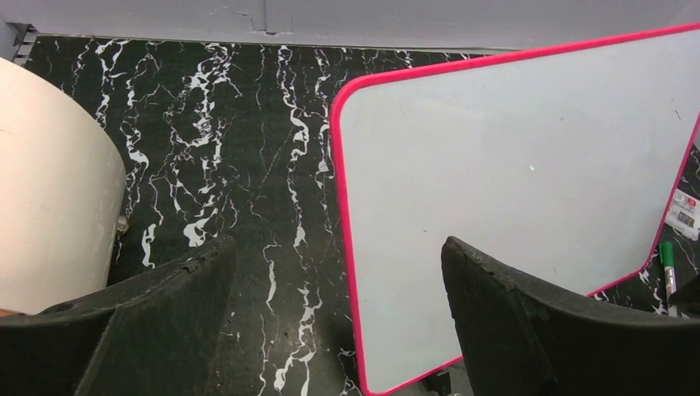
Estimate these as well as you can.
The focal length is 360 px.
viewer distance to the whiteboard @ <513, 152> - 29 cm
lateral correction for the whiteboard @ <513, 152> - right
